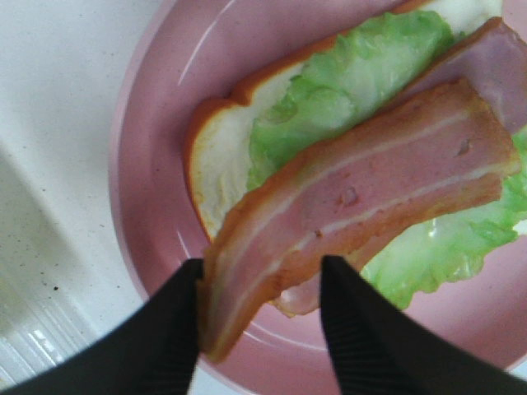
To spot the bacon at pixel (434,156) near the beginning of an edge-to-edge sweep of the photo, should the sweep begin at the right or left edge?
Right
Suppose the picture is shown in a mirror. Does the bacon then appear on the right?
No
